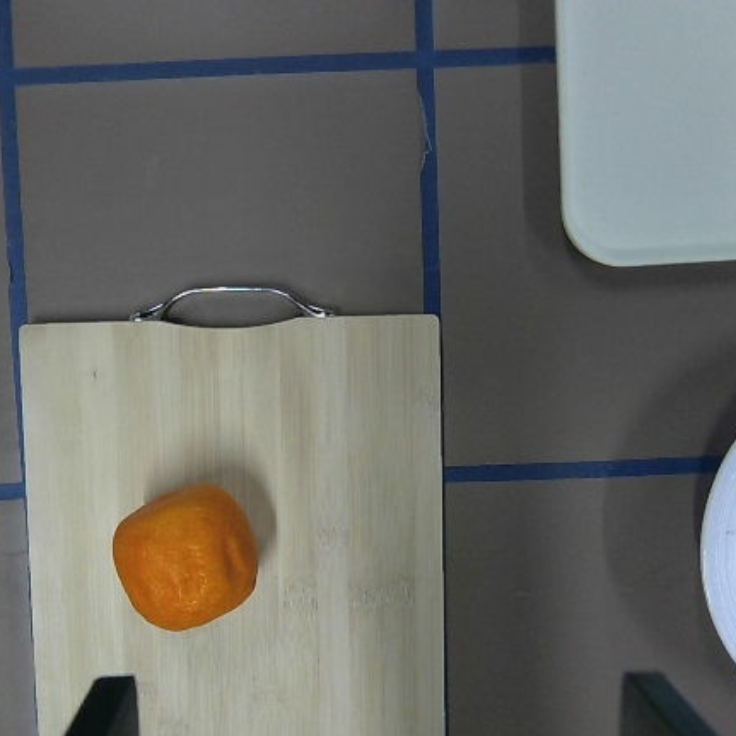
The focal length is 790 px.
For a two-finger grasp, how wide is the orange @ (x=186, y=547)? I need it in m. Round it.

0.07 metres

